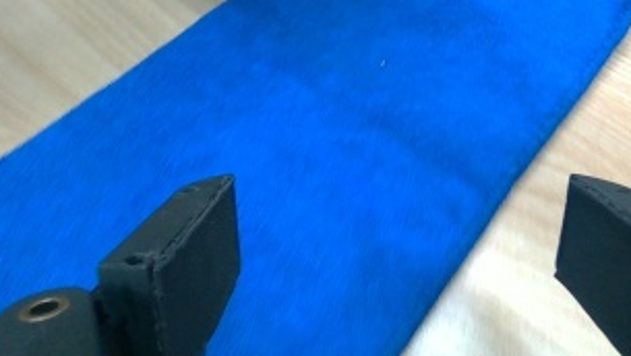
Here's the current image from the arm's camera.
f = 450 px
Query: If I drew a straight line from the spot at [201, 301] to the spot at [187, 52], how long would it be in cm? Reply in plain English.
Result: Roughly 15.1 centimeters in a straight line.
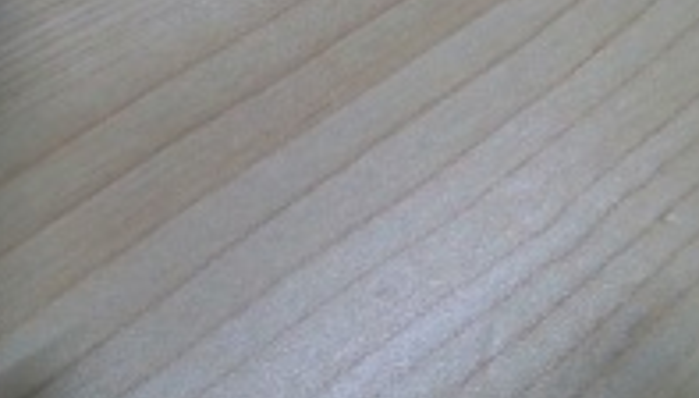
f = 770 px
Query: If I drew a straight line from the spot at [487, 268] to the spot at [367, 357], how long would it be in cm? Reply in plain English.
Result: Roughly 2.2 centimeters in a straight line.
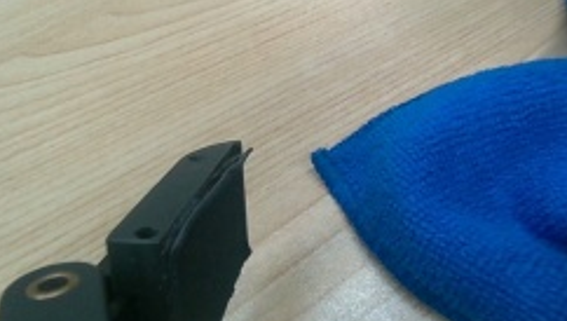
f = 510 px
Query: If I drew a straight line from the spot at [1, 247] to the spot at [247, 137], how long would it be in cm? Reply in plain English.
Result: Roughly 6.9 centimeters in a straight line.
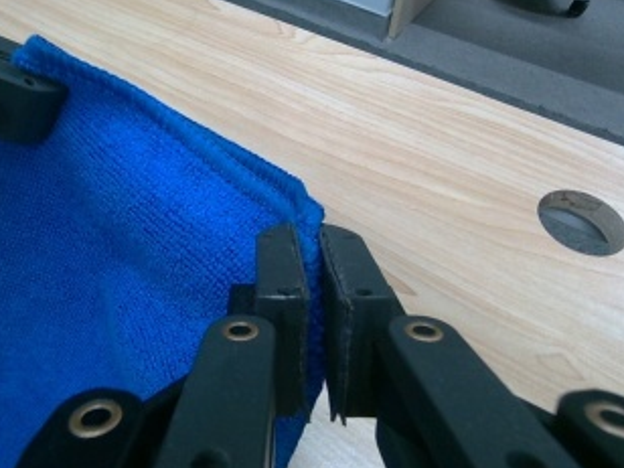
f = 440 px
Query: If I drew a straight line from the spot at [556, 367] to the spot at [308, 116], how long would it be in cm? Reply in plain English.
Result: Roughly 21.4 centimeters in a straight line.
